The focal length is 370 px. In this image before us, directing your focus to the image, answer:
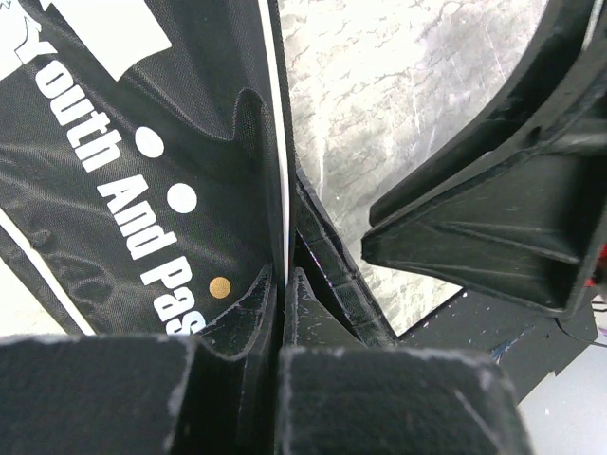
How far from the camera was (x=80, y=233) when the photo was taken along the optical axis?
0.174 m

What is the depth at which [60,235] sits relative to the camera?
17.2cm

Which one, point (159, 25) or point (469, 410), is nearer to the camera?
point (469, 410)

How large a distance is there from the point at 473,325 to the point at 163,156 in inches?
9.73

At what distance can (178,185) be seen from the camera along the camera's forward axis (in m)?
0.183

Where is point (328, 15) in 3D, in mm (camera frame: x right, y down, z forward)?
(16, -131, 225)

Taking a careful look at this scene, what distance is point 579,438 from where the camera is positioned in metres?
0.341

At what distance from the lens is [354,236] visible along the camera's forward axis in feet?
0.785

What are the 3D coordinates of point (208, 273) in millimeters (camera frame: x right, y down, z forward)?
(-48, 22, 190)

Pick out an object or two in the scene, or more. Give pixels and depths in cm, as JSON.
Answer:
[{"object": "cover", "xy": [190, 143], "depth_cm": 18.3}]

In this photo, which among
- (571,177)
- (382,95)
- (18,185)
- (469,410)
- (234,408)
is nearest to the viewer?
(469,410)

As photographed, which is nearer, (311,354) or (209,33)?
(311,354)

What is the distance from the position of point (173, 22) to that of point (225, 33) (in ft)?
0.080

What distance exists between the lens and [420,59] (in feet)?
0.831

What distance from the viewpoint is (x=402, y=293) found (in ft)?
0.842

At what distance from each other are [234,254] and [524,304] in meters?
0.132

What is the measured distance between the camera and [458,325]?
0.275 meters

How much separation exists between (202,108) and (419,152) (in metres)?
0.150
